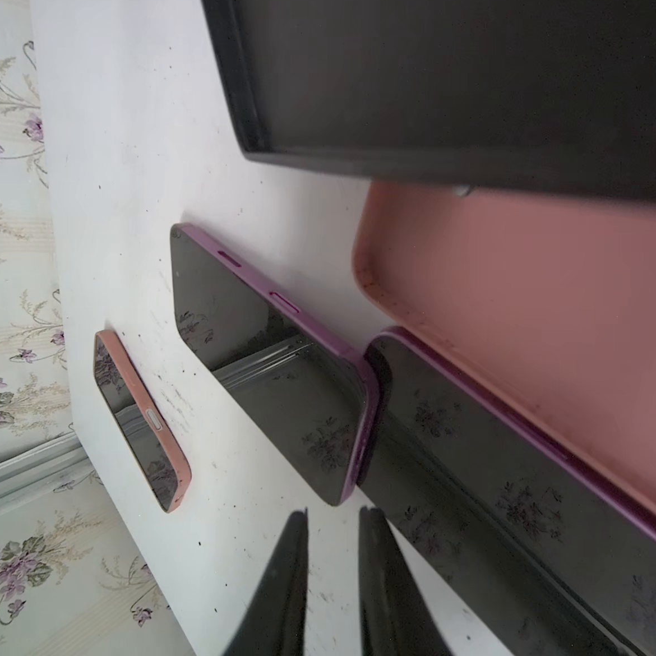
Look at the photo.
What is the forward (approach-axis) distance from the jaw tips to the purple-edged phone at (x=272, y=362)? 80 millimeters
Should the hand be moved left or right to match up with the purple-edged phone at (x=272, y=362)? left
